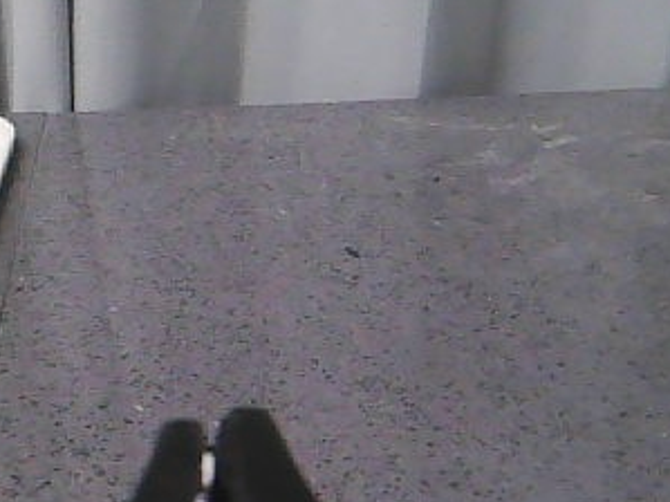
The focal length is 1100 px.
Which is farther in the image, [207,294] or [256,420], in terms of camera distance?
[207,294]

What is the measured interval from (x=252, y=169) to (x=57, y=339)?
191mm

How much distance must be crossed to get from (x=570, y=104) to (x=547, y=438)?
33.8cm

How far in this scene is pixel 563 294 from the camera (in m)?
0.534

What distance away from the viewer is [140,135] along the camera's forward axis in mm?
667

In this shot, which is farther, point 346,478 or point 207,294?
point 207,294

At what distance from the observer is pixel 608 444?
1.454 feet

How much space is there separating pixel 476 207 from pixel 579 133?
12.4 cm

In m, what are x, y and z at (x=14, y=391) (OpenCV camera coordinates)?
(-0.132, 0.058, 0.449)

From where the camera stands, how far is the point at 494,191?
2.038ft

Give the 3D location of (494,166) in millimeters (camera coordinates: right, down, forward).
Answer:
(91, -49, 649)

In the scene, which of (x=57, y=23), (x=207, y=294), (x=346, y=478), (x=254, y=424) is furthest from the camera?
(x=57, y=23)

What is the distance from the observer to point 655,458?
1.437ft

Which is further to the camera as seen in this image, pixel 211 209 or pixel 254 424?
pixel 211 209

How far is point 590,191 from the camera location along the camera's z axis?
62.5 cm

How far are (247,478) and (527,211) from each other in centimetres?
51.8

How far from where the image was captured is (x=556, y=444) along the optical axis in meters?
0.441

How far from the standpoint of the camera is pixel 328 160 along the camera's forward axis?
0.647m

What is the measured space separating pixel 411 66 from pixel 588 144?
12.7cm

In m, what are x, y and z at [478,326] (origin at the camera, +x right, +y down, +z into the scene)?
(0.064, 0.033, 0.508)

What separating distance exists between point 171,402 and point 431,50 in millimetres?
369

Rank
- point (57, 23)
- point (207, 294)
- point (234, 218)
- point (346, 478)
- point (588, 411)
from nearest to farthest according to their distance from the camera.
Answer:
point (346, 478), point (588, 411), point (207, 294), point (234, 218), point (57, 23)

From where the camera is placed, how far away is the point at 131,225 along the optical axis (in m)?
0.572
